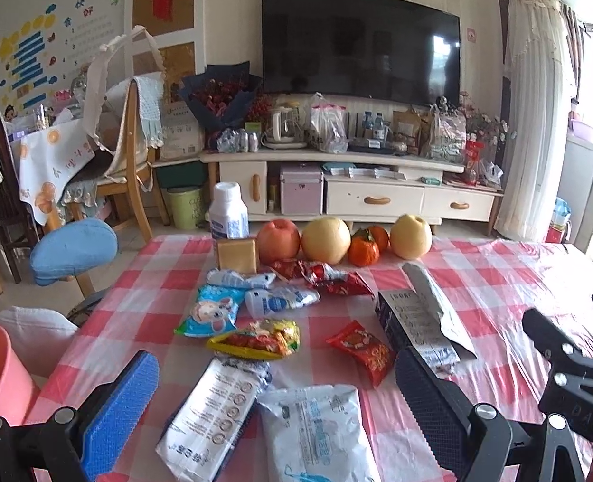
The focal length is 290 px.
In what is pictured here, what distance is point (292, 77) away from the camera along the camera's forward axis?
146.7cm

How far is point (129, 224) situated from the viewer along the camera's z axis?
1719 millimetres

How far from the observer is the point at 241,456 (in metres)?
0.198

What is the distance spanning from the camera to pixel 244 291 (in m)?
0.380

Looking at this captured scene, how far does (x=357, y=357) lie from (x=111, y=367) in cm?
28.2

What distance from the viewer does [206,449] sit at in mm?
182

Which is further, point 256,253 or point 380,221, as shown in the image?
point 380,221

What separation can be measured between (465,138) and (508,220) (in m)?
0.601

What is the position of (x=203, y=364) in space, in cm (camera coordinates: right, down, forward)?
(-10.2, 13.6, 29.1)

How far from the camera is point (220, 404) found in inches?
8.76

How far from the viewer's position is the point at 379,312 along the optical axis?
1.182ft

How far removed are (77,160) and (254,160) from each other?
896mm

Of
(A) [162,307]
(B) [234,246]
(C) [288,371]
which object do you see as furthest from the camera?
(B) [234,246]

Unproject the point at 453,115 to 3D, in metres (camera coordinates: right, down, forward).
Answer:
(0.902, -0.738, 1.401)

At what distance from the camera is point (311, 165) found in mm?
1536

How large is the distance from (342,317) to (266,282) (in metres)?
0.110

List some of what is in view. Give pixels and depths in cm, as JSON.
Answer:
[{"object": "white bottle", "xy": [229, 212], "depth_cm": 41.9}]

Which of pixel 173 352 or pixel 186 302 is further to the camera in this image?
pixel 186 302
